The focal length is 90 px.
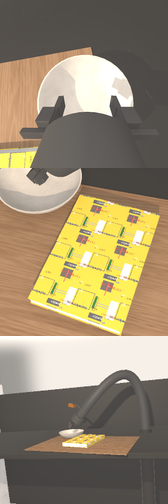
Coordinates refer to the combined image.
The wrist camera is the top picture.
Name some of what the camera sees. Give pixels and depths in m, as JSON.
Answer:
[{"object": "bowl", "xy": [84, 85], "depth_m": 0.209}]

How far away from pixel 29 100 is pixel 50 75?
8.6 cm

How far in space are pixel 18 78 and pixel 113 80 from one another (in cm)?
22.9

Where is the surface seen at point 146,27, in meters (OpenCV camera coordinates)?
(0.172, -0.154, 0.247)

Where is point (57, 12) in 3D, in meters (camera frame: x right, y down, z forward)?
(-0.082, -0.219, 0.277)

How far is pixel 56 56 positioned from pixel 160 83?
0.260m

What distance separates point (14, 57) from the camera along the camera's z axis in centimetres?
24.5

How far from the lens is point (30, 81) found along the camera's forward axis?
22.3cm

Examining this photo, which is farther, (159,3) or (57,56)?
(159,3)

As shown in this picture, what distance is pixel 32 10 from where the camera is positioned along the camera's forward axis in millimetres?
284

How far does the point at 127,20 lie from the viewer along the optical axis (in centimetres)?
25.6

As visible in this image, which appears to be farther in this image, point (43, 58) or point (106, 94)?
point (43, 58)

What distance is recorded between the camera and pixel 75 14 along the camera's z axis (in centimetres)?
27.1

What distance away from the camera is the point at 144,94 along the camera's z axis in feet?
0.669

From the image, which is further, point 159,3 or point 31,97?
point 159,3

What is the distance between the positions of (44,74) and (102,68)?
5.63 inches

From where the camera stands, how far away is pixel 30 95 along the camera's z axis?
21.5 centimetres

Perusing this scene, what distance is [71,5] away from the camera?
0.281 meters
